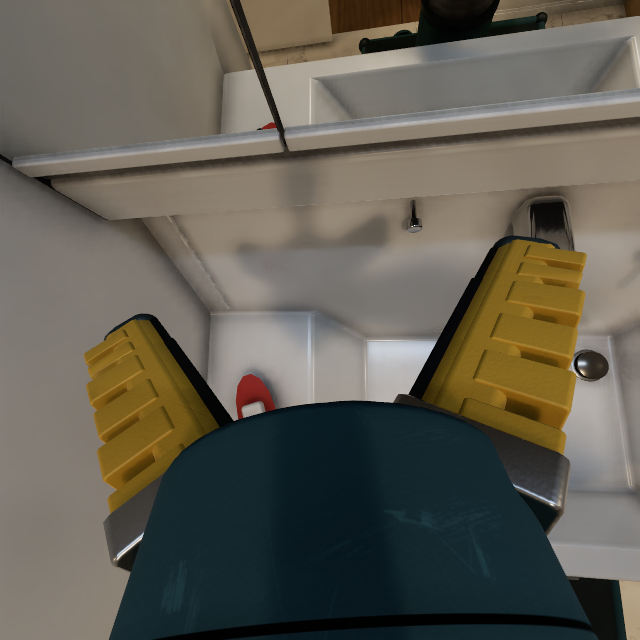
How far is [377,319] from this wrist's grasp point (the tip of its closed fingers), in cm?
38.6

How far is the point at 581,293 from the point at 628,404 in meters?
0.579

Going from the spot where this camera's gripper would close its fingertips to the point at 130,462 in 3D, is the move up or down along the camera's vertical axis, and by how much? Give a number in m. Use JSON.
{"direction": "down", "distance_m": 0.033}

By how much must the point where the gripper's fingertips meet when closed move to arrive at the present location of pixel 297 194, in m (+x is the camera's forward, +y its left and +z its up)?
(0.137, 0.019, 0.096)

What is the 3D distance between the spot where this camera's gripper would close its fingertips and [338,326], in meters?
0.395

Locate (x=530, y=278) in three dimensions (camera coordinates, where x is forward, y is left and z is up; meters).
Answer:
(0.082, -0.054, 0.011)

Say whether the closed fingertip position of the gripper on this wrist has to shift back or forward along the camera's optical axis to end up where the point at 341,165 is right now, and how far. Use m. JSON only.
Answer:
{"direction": "forward", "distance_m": 0.101}

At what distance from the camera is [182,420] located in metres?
0.072

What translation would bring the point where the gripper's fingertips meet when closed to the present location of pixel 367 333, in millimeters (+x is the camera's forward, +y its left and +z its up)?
(420, -79, -26)

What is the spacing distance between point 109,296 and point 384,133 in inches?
10.97

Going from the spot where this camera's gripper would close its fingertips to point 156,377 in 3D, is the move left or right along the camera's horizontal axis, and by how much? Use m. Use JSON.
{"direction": "left", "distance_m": 0.044}

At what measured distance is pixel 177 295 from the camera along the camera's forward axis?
41.6 cm

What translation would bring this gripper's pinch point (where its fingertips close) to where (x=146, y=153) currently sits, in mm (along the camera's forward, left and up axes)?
(87, 111, 103)

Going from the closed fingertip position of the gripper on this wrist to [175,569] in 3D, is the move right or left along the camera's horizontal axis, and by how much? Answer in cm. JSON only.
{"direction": "left", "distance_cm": 1.7}

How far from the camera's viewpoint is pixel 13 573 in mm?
218

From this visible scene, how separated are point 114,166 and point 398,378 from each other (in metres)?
0.463

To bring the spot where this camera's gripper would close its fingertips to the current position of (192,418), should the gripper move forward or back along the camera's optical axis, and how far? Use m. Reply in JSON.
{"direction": "back", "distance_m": 0.046}

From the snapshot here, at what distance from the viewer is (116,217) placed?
292mm

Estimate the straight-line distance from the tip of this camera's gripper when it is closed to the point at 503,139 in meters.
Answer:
0.176

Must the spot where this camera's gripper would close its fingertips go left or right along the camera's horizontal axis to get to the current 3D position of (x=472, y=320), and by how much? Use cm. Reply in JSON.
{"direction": "right", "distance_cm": 3.5}
